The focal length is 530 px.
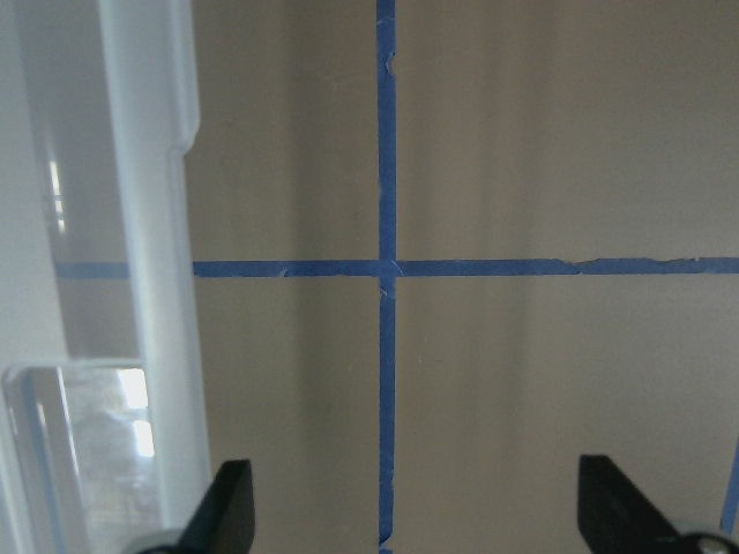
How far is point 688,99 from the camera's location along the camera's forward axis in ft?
0.961

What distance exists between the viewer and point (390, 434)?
13.76 inches

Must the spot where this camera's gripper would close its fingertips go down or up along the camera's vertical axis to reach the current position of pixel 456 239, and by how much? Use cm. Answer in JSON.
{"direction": "up", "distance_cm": 8.0}

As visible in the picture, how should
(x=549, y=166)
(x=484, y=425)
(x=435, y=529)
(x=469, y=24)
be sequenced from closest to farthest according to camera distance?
(x=469, y=24) → (x=549, y=166) → (x=484, y=425) → (x=435, y=529)

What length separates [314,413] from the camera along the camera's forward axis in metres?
0.345

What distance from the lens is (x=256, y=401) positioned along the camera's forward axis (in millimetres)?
342

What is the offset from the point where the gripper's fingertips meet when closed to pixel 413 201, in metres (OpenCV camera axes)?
(0.011, -0.102, 0.148)

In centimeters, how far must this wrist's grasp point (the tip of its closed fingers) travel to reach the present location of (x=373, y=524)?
23.9

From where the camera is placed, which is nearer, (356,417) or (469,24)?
(469,24)

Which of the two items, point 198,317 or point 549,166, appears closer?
point 549,166

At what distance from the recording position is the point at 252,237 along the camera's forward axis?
31.3cm

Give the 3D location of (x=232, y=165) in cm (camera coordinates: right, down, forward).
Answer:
(-8.1, -6.1, 30.2)

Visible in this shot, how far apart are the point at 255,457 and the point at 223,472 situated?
233 millimetres

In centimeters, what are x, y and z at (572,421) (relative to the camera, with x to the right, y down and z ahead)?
(12.7, 9.7, 34.7)

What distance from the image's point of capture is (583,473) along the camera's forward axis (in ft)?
0.466

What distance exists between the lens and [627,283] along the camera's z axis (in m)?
0.322

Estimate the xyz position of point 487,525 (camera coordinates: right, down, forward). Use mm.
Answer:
(77, 175, 370)

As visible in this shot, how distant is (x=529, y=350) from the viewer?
1.093 ft

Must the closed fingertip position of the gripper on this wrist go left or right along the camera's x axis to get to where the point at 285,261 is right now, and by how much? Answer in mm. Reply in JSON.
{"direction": "left", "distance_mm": 65}

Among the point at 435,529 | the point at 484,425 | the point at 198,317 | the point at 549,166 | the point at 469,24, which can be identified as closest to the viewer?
the point at 469,24

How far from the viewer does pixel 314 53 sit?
28.6 centimetres

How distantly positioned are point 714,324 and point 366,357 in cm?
21.6

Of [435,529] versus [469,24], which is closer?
[469,24]

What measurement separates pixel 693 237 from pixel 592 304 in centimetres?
6.9

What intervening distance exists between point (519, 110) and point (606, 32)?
0.195 feet

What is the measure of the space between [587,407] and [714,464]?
10.1 cm

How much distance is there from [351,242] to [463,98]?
0.335ft
